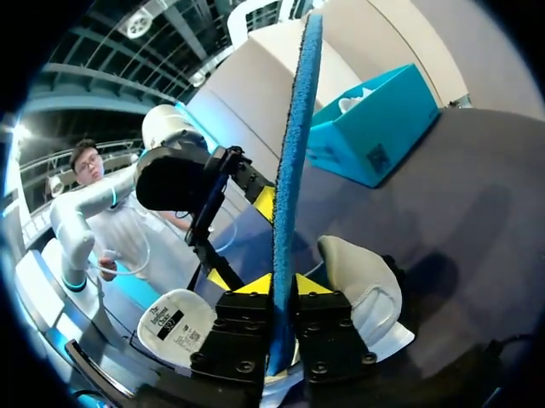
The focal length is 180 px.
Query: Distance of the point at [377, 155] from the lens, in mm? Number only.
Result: 273
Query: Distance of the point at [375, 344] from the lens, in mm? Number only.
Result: 102
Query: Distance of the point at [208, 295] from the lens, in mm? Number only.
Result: 460
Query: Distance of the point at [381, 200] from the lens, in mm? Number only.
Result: 263
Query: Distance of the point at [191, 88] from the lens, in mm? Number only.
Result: 4121
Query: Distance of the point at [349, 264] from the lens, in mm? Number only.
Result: 96
